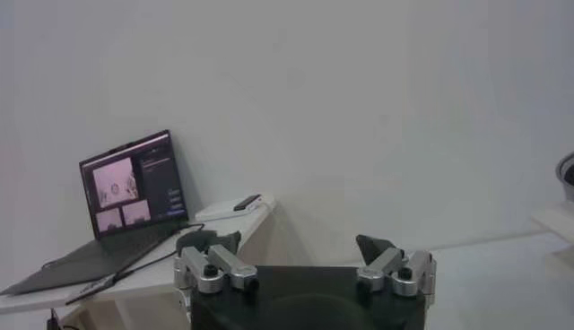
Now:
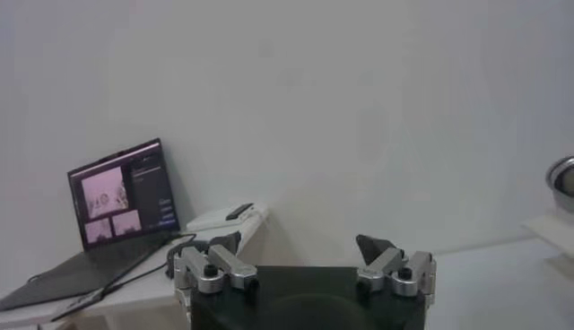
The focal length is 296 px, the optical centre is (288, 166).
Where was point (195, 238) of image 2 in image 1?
[204, 227]
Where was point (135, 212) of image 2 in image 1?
[145, 202]
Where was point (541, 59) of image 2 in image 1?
[555, 51]
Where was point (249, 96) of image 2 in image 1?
[258, 88]
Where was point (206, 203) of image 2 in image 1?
[214, 194]
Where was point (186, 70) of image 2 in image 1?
[195, 62]
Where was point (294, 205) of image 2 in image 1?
[301, 197]
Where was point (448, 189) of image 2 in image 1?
[456, 183]
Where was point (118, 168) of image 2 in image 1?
[128, 159]
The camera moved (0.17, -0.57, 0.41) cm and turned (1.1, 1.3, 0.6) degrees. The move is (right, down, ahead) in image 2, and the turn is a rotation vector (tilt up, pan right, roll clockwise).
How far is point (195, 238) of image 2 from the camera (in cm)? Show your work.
Same point in image 1: (204, 227)
Lens distortion: small
With the camera's turn undone = (204, 227) rotated by (-1.1, -1.3, -0.6) degrees = (197, 234)
Disparity in y = 234 − 238 = -4 px, too small to triangulate
Estimated depth ≈ 66.9 cm
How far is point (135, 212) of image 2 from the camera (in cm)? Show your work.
Same point in image 1: (145, 202)
Lens distortion: small
With the camera's turn undone = (145, 202) rotated by (-1.1, -1.3, -0.6) degrees = (137, 210)
Disparity in x = 137 − 135 = 2 px, too small to triangulate
Estimated depth ≈ 81.4 cm
